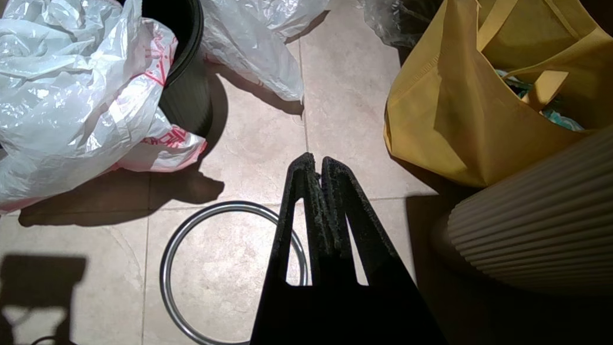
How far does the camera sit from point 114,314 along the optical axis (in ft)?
2.042

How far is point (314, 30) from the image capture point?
841 mm

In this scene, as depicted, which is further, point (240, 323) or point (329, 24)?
point (329, 24)

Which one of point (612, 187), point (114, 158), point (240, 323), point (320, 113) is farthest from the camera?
point (320, 113)

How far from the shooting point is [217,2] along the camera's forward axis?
0.647 m

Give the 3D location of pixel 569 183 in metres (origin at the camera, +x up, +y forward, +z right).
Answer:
(-0.012, 0.394, 0.266)

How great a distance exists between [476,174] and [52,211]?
0.758 meters

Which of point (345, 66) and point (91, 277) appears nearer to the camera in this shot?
point (91, 277)

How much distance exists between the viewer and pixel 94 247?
657 millimetres

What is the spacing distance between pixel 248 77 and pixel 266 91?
0.193ft

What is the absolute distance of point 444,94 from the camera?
0.620 meters

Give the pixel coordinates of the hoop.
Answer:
[163, 264]

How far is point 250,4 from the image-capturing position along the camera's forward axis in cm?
75.2

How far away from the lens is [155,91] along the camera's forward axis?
1.445 ft

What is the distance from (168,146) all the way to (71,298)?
1.182 feet

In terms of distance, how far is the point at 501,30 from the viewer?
0.534 m

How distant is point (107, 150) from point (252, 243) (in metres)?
0.322

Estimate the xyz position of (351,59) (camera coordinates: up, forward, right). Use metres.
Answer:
(0.242, 0.827, 0.094)
